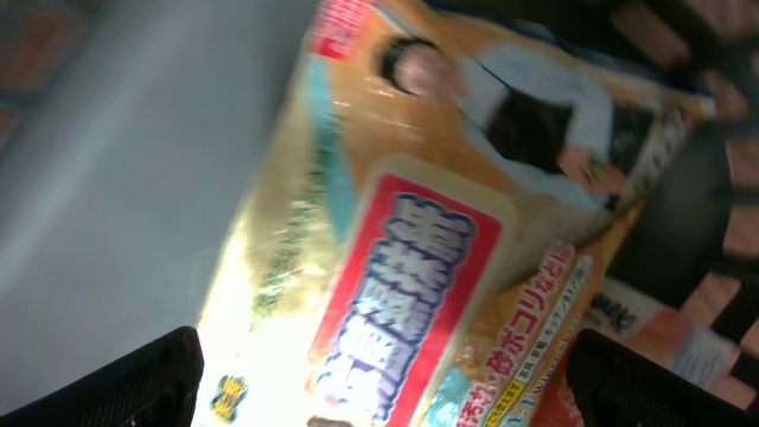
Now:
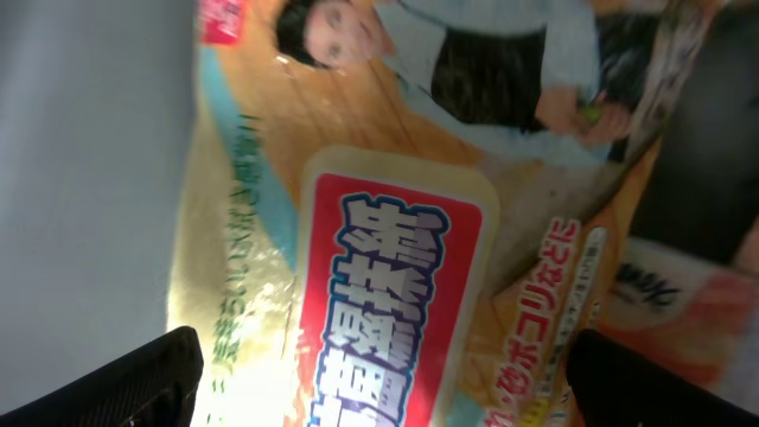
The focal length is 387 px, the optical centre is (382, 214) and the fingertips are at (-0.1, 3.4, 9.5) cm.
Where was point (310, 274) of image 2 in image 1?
[354, 250]
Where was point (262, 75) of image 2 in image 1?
[358, 88]
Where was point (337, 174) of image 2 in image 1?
[397, 176]
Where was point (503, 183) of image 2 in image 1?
[524, 208]
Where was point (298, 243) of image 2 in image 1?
[351, 223]
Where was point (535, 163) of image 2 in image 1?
[550, 198]
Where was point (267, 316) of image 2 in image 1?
[309, 278]
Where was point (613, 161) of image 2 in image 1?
[607, 210]
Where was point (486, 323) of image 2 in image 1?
[488, 313]
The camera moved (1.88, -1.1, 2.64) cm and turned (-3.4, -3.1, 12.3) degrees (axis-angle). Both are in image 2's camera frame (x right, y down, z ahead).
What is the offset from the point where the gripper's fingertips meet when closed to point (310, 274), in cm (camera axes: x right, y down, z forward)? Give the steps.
Same point in image 1: (354, 250)
Lens distortion: small
With the camera's turn undone = (354, 250) rotated by (3.4, 3.1, -12.3) degrees = (381, 230)
Shift in x = 381 - 310 = 71 px
Pixels from centre = 381 - 382 = -1 px
Depth = (focal length * move right - pixels from centre * move ahead) / shift = (387 * 1.88 - (-1) * 2.64) / 71 = (727.56 - (-2.64)) / 71 = 730.2 / 71 = 10.3 cm
Right of the camera = (x - centre x) * depth / focal length = (310 - 382) * 10.3 / 387 = -1.9 cm
Down from the camera = (y - centre y) * depth / focal length = (274 - 214) * 10.3 / 387 = 1.6 cm
Offset = (right, down, depth) - fingertips = (-1.9, 1.6, 10.3) - (-0.1, 3.4, 9.5) = (-1.8, -1.8, 0.8) cm
Between the fingers? maybe
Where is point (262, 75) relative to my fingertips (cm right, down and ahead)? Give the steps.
Same point in image 1: (358, 88)
Lens distortion: small
With the camera's turn undone = (358, 88) rotated by (3.4, 3.1, -12.3) degrees = (349, 69)
Shift in x = 349 - 262 = 87 px
Pixels from centre = 349 - 382 = -33 px
Depth = (focal length * move right - pixels from centre * move ahead) / shift = (387 * 1.88 - (-33) * 2.64) / 87 = (727.56 - (-87.12)) / 87 = 814.68 / 87 = 9.4 cm
Right of the camera = (x - centre x) * depth / focal length = (262 - 382) * 9.4 / 387 = -2.9 cm
Down from the camera = (y - centre y) * depth / focal length = (75 - 214) * 9.4 / 387 = -3.4 cm
Offset = (right, down, depth) - fingertips = (-2.9, -3.4, 9.4) - (-0.1, 3.4, 9.5) = (-2.8, -6.8, -0.1) cm
Between the fingers? no
